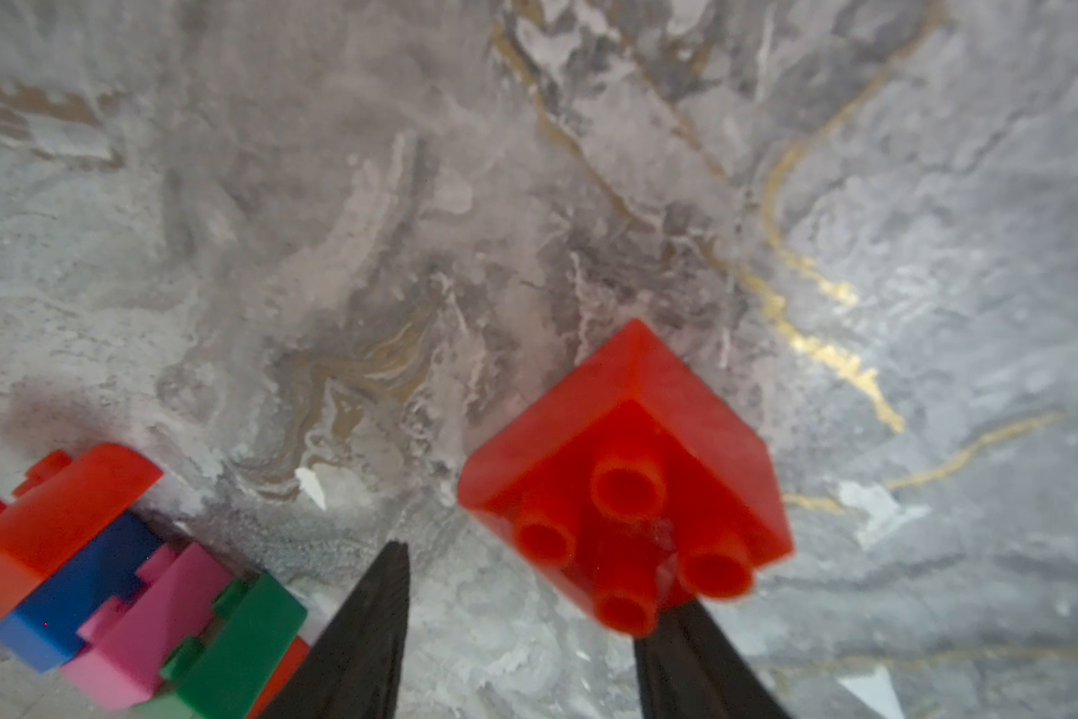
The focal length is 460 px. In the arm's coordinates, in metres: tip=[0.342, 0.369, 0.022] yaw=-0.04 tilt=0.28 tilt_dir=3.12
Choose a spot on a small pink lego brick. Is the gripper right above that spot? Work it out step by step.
Small pink lego brick: pixel (131, 635)
Spot straight below the gripper: (537, 531)
Error right in the picture ≈ -0.106 m
Error up in the picture ≈ -0.044 m
Picture right, in the arm's axes = (cos(yaw), sin(yaw)) = (cos(-0.04), sin(-0.04)) = (0.999, -0.040)
Picture up, in the arm's axes = (-sin(yaw), cos(yaw)) = (0.040, 0.999)
Move = error right * picture right + error up * picture up = -0.106 * (0.999, -0.040) + (-0.044) * (0.040, 0.999) = (-0.108, -0.040) m
New position = tip + move = (0.342, 0.369) + (-0.108, -0.040) = (0.234, 0.329) m
Distance to move = sqrt((-0.108)^2 + (-0.040)^2) = 0.115 m
Lined up (within 0.02 m)? 0.115 >= 0.02, so no
